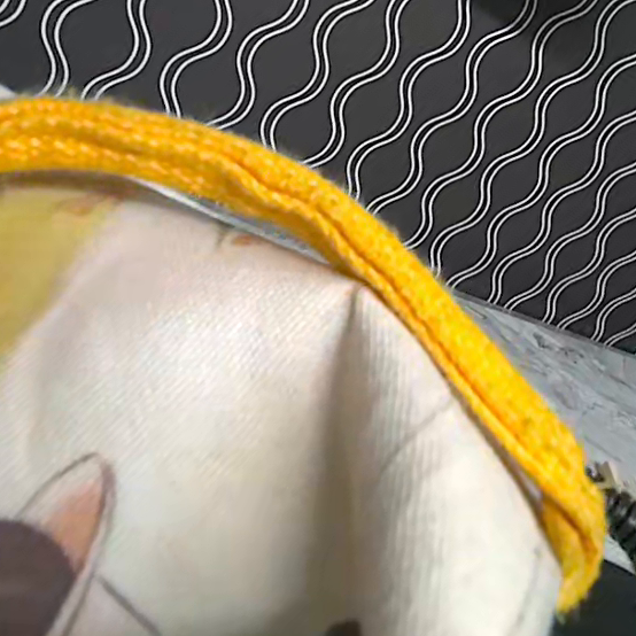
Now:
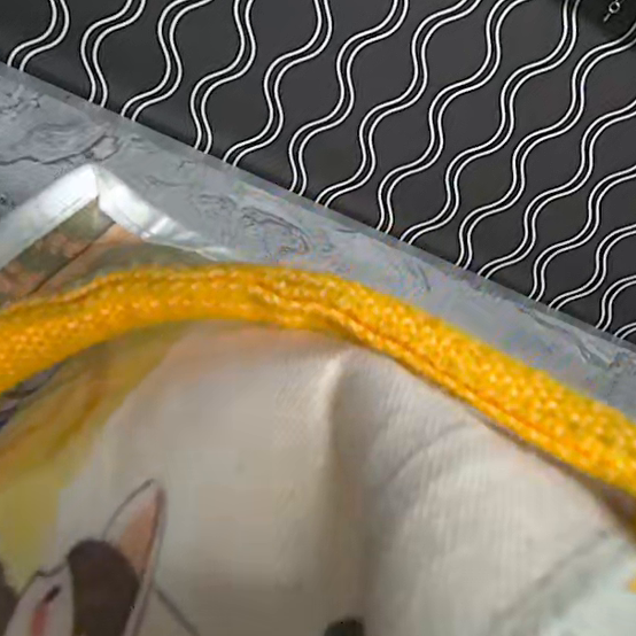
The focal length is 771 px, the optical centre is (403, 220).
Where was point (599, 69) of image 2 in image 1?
[412, 8]
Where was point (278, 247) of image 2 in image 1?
hidden
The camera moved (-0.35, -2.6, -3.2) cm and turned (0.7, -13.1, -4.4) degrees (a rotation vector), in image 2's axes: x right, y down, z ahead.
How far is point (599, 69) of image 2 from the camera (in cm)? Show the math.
Same point in image 1: (412, 8)
Lens distortion: small, but non-square pixels can throw off triangulation
Depth by eye ~ 56.5 cm
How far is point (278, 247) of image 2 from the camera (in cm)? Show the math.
Same point in image 1: hidden, so can't triangulate
Depth by eye ~ 53.9 cm
